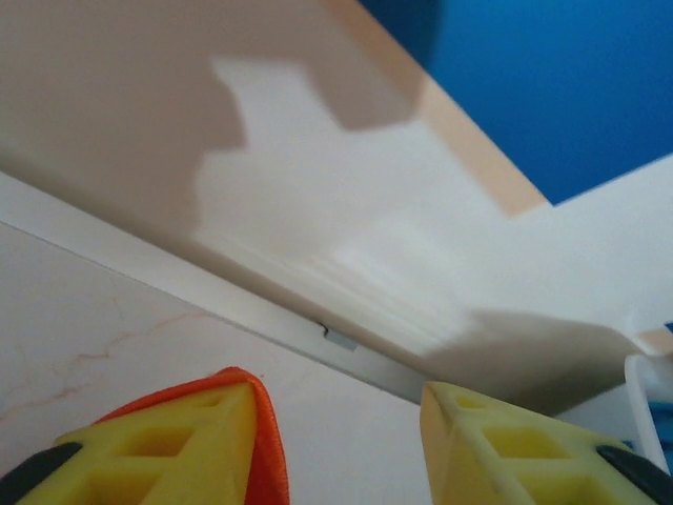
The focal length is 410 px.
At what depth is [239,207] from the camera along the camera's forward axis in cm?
17.7

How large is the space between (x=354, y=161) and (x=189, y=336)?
101mm

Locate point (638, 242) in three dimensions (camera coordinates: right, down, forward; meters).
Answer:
(0.127, -0.004, 0.171)

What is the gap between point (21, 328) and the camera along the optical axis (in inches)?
5.38

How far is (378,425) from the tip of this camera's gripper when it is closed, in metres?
0.150

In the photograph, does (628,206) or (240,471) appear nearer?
(240,471)

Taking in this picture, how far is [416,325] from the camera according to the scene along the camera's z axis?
248mm

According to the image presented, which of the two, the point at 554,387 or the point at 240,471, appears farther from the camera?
the point at 554,387

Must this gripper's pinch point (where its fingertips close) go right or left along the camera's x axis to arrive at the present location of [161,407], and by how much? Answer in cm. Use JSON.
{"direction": "left", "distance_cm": 3.3}

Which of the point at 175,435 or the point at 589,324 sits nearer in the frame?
the point at 175,435

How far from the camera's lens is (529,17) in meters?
0.106

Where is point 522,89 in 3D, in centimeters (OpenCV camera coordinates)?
(5.6, -4.8, 12.2)

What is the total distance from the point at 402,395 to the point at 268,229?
0.477 feet

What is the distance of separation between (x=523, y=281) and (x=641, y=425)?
97 millimetres

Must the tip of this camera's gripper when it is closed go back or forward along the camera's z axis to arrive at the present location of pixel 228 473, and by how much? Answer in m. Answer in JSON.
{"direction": "back", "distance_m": 0.021}

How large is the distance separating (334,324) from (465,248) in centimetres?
9.7

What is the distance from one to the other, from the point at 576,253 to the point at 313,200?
0.386 ft

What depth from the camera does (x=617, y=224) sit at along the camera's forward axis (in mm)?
164

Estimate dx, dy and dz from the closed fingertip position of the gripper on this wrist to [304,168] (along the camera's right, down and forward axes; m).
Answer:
(-0.013, -0.065, 0.062)

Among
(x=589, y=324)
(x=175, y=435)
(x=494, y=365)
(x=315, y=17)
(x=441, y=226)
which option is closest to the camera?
(x=175, y=435)

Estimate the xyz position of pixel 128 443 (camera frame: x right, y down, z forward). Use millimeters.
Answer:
(-34, 31, 67)

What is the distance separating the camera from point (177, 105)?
0.452 ft

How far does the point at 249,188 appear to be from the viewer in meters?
0.167

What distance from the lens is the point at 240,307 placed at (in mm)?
203

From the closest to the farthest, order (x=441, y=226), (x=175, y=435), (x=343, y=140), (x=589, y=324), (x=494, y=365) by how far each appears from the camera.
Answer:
(x=175, y=435) → (x=343, y=140) → (x=441, y=226) → (x=589, y=324) → (x=494, y=365)

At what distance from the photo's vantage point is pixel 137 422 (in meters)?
0.071
